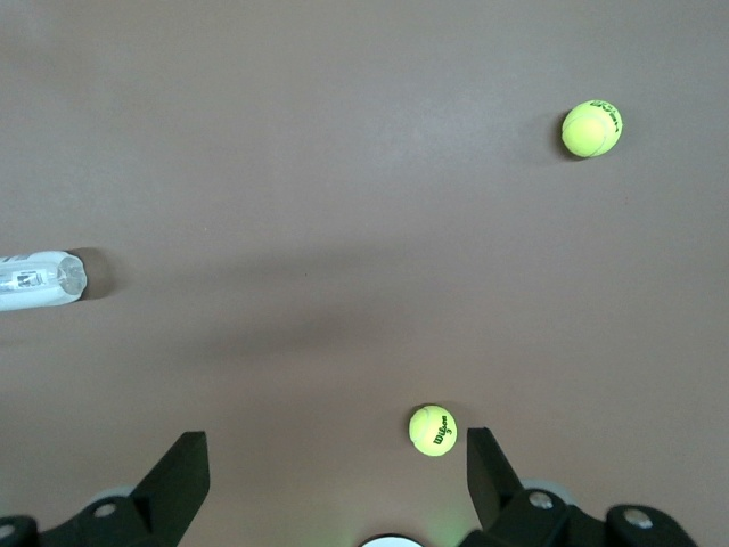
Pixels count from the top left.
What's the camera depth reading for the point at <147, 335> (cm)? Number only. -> 65.4
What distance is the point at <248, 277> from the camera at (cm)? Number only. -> 62.9
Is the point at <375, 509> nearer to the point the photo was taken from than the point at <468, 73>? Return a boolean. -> False
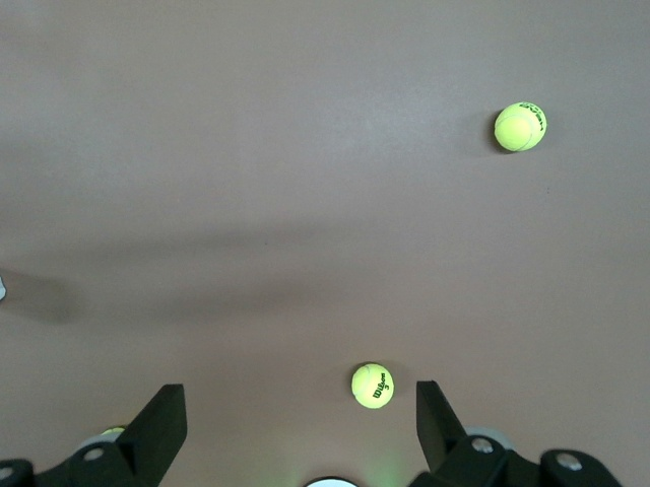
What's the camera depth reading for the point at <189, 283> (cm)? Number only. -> 64.7
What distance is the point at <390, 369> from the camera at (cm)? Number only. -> 67.0
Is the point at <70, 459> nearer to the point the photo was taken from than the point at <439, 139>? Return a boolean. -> True
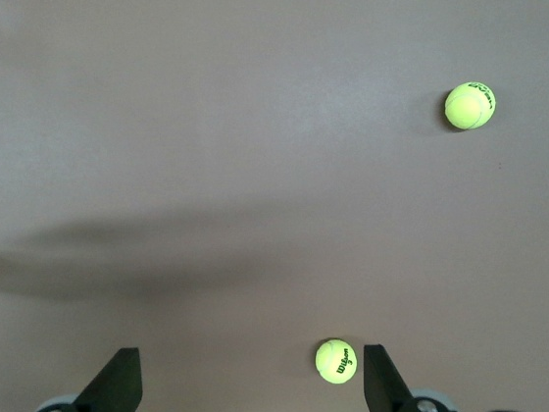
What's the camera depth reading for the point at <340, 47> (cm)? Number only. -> 57.9
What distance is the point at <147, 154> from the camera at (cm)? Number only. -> 62.0
